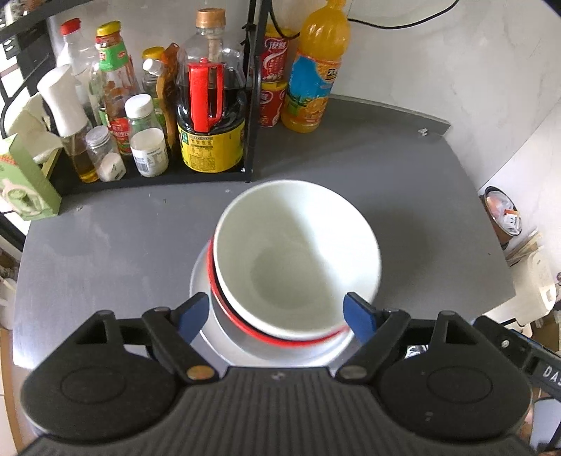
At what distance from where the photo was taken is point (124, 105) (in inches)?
11.66

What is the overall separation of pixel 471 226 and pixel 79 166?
78.5 centimetres

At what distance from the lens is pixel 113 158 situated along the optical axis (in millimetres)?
338

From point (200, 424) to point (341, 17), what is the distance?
47.5cm

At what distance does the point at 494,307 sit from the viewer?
0.389m

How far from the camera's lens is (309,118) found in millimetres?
465

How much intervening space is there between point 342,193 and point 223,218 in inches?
10.74

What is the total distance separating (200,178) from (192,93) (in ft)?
0.494

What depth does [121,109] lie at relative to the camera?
11.82 inches

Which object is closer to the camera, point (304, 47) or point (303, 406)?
point (303, 406)

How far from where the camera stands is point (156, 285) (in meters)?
0.317

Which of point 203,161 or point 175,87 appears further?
point 203,161

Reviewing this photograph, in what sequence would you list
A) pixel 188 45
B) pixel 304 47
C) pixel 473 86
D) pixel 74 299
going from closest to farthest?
pixel 188 45
pixel 74 299
pixel 304 47
pixel 473 86

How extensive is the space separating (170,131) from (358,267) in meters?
0.326

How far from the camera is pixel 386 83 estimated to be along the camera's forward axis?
1.605 feet

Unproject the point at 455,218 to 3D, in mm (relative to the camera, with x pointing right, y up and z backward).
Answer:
(390, 36, -474)

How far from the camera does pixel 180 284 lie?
0.324 meters

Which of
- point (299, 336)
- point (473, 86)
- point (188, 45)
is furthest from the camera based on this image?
point (473, 86)

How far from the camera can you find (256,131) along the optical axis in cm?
32.7

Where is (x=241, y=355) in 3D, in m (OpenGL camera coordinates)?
(-0.037, -0.129, -0.259)

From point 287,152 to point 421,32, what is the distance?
0.406m

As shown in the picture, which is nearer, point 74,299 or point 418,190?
point 74,299

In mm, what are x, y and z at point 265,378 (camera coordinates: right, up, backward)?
(-3, -35, -57)
